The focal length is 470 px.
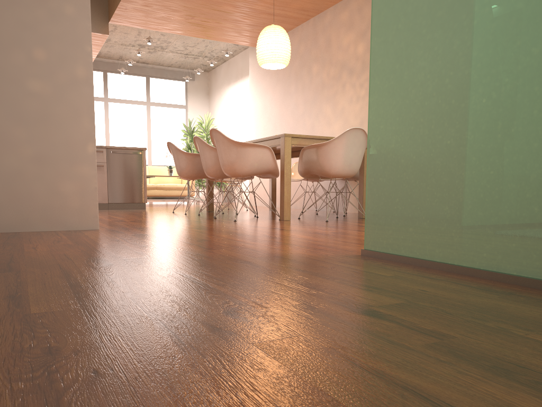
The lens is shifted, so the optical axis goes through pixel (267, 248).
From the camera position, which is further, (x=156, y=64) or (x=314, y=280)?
(x=156, y=64)

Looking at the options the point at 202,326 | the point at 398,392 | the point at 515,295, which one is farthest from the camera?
the point at 515,295

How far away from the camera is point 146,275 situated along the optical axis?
1.56 m

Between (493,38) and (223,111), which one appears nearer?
(493,38)

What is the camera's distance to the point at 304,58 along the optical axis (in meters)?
7.08

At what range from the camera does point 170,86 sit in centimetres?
1198

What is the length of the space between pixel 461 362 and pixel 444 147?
3.53 ft

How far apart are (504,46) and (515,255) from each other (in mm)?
641

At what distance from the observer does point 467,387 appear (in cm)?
68

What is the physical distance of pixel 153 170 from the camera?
10793mm

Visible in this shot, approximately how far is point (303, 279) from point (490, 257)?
612mm

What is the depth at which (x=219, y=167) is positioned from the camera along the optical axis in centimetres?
498

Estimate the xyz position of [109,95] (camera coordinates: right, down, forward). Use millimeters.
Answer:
(-3833, -3722, 11318)

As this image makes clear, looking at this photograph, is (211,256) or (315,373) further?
(211,256)

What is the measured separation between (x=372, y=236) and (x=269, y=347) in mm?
1273

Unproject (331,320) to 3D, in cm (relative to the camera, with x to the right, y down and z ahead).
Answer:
(14, 16, 103)

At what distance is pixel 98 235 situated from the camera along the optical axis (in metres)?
2.91

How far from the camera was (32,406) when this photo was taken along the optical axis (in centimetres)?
61

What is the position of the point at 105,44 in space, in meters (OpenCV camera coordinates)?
(-3.50, -4.41, 10.07)

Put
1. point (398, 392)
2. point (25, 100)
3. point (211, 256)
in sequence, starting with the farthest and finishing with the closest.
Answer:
1. point (25, 100)
2. point (211, 256)
3. point (398, 392)

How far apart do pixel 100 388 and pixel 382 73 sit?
170 cm

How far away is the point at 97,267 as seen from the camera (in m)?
1.71

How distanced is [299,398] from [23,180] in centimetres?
303
